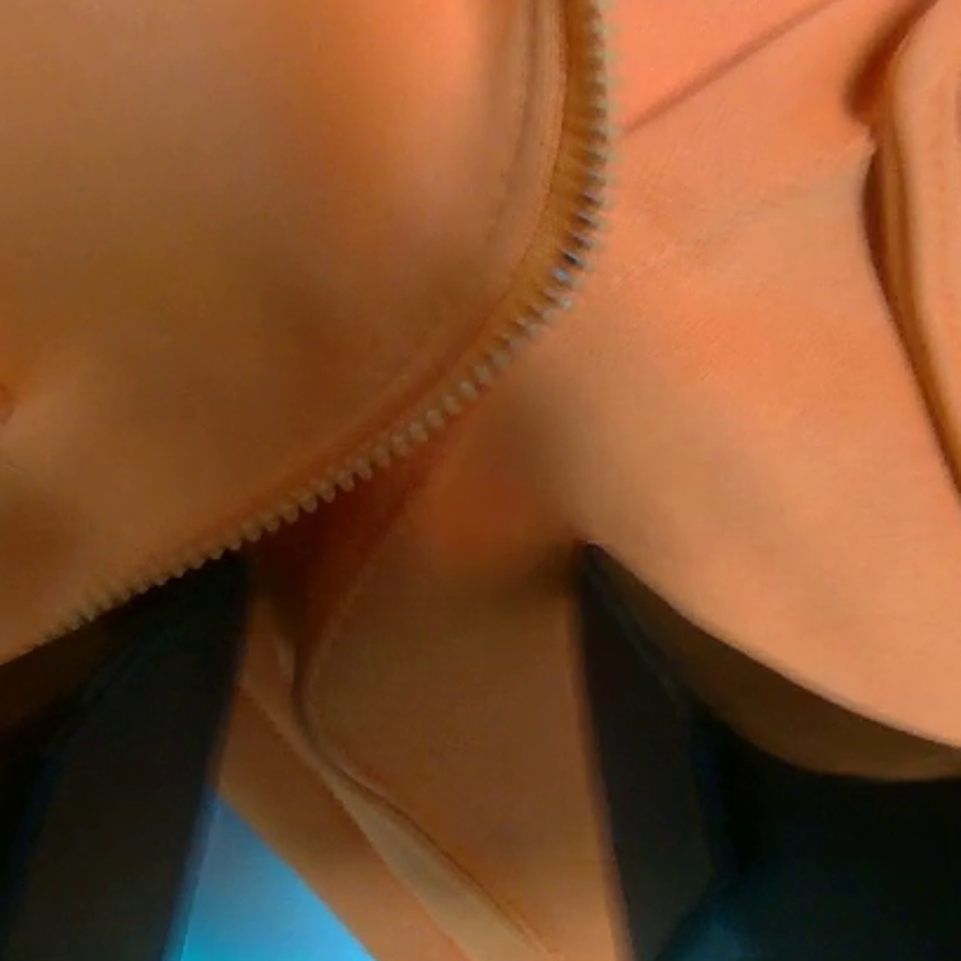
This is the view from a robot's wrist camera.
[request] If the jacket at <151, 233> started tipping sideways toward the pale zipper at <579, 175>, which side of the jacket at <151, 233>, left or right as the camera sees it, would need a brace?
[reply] right
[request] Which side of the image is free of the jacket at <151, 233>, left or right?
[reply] right
